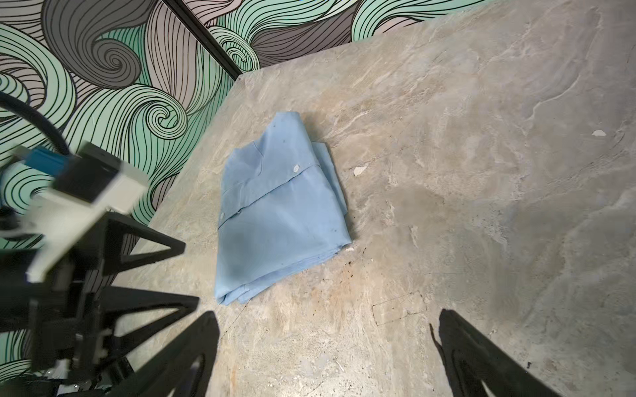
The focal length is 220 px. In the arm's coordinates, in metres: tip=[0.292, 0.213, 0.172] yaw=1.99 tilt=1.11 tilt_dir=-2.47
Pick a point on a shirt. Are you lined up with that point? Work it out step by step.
Shirt: at (275, 213)
Spot straight below the gripper: (401, 338)
Offset right in the picture: about -0.152 m
Offset up in the picture: about 0.158 m
Picture right, in the arm's axes = (cos(yaw), sin(yaw)) = (cos(1.99), sin(1.99)) = (-0.407, 0.913)
Picture up, in the arm's axes = (-sin(yaw), cos(yaw)) = (-0.913, -0.407)
Move = offset right * picture right + offset up * picture up = -0.152 * (-0.407, 0.913) + 0.158 * (-0.913, -0.407) = (-0.082, -0.203) m
New position = tip + move = (0.292, 0.213) + (-0.082, -0.203) = (0.210, 0.010) m
Length of the move = sqrt((-0.082)^2 + (-0.203)^2) = 0.219 m
Lined up (within 0.02 m)? 0.219 >= 0.02, so no
